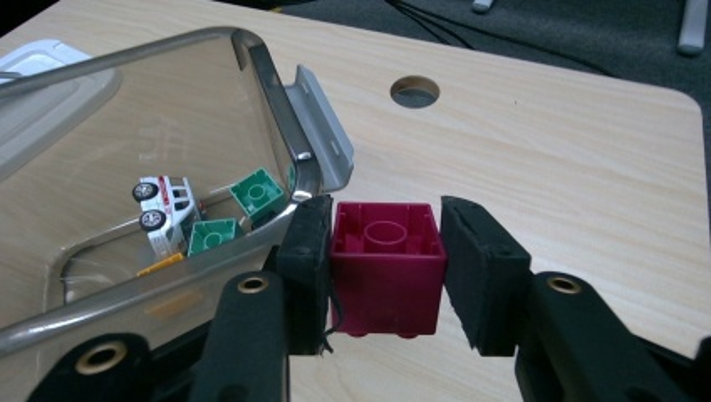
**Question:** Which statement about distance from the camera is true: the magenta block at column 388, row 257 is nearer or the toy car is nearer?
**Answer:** The magenta block is nearer

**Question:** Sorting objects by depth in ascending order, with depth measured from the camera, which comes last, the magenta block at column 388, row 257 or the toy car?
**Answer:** The toy car

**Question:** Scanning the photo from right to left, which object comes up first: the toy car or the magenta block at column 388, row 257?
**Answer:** The magenta block

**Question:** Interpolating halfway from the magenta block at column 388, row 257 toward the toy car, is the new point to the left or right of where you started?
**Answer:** Left

